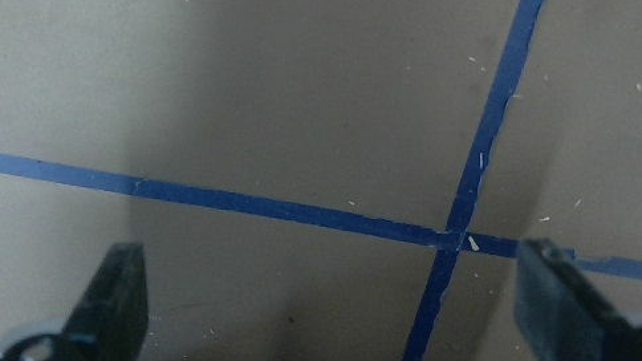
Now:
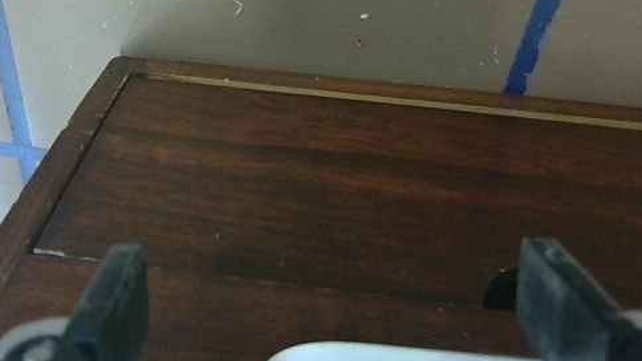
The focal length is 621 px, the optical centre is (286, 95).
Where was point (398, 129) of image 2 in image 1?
out of view
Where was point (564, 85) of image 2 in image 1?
out of view
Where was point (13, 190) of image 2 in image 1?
out of view
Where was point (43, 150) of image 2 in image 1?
out of view
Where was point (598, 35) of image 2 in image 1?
out of view
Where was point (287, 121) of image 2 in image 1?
out of view
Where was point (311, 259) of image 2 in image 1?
out of view
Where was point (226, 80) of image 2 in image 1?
out of view
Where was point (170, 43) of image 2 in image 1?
out of view
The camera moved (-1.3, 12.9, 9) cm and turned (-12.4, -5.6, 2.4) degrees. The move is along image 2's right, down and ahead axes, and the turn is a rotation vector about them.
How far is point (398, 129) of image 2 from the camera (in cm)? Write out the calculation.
Same point in image 1: out of view, so can't triangulate
Estimated depth ~ 25.6 cm
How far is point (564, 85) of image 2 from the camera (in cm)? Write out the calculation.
Same point in image 1: out of view, so can't triangulate
Estimated depth ~ 27.0 cm
